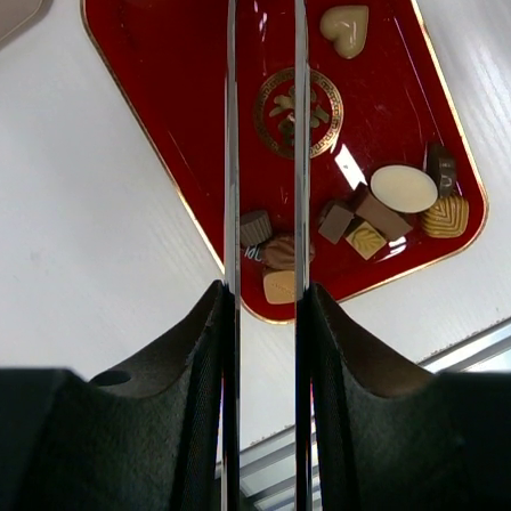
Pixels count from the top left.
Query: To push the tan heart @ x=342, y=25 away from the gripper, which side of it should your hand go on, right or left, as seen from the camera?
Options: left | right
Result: left
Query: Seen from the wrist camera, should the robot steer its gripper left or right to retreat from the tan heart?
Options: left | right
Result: left
